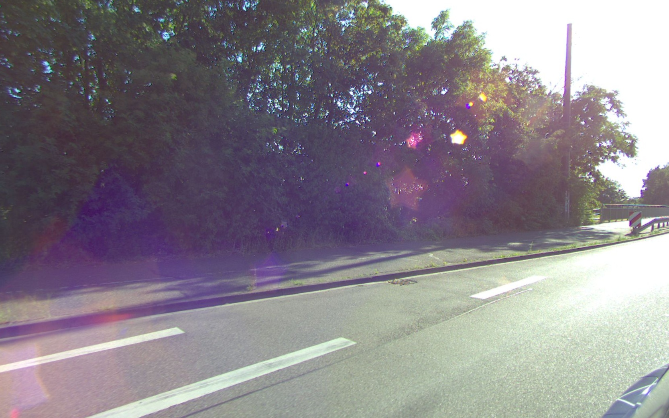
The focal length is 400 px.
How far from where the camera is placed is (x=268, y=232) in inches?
432

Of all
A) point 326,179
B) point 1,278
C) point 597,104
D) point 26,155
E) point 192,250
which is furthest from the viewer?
point 597,104

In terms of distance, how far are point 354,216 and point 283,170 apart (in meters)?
3.35

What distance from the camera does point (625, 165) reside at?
29.8 meters

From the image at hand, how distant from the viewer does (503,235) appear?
16433mm

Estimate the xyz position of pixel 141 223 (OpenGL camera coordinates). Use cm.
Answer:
(-457, -32, -917)

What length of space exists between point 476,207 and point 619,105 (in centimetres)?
1759

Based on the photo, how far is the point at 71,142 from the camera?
7.84 meters

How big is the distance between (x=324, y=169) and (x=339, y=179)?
64 centimetres

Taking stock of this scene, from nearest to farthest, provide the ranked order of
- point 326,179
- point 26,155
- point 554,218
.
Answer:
point 26,155 < point 326,179 < point 554,218

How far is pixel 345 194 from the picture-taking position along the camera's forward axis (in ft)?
40.4

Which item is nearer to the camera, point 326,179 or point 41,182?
point 41,182

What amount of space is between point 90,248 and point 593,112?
3101cm

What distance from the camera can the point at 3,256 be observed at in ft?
24.3

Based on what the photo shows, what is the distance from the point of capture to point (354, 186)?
12.6 m

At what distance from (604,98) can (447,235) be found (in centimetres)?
2135

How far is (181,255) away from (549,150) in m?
18.7

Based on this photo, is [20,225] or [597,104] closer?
[20,225]

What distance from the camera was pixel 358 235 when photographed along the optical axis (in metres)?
12.8

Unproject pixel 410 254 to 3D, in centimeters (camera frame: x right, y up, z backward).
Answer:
(196, -114, -1048)

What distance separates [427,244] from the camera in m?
12.7

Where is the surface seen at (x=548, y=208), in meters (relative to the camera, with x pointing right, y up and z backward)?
(11.13, 0.04, -21.52)

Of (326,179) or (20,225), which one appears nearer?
(20,225)
